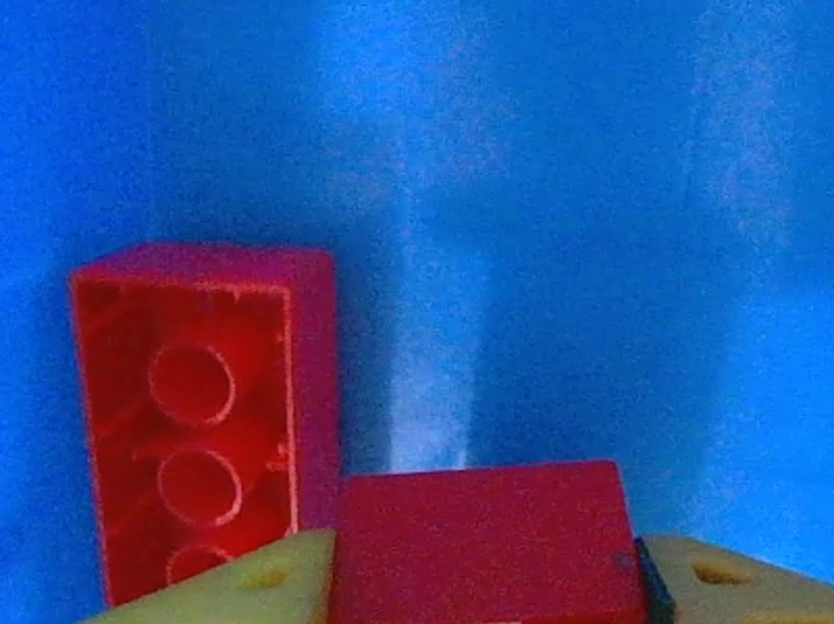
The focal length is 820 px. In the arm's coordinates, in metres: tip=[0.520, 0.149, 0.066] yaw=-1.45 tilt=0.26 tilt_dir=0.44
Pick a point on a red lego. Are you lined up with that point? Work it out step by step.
Red lego: pixel (487, 595)
Spot straight below the gripper: (494, 581)
Offset right in the image ~ 0.001 m
Offset up in the image ~ 0.006 m
Image right, in the arm's axes = (cos(yaw), sin(yaw)) = (cos(-1.45), sin(-1.45)) = (0.121, -0.993)
Image up, in the arm's axes = (-sin(yaw), cos(yaw)) = (0.993, 0.121)
Move = offset right * image right + offset up * image up = 0.001 * (0.121, -0.993) + 0.006 * (0.993, 0.121) = (0.006, 0.000) m
New position = tip + move = (0.520, 0.149) + (0.006, 0.000) = (0.526, 0.149) m
Length of the move = sqrt(0.006**2 + 0.000**2) = 0.006 m
Lined up (within 0.02 m)? 0.006 < 0.02, so yes
